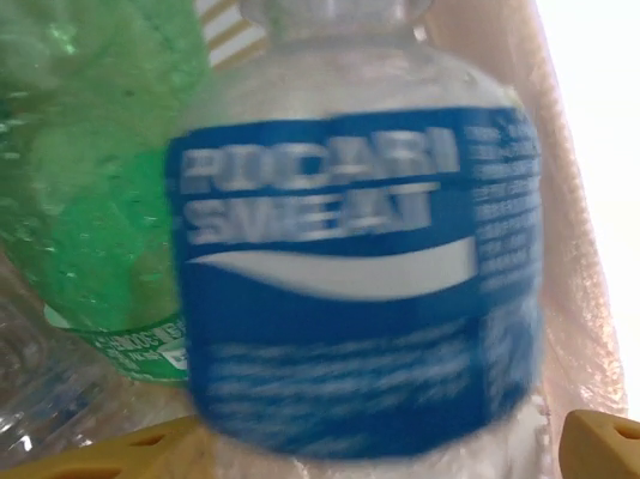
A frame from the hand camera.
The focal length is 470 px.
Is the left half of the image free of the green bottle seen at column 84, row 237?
No.

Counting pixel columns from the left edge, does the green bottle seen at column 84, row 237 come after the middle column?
No.

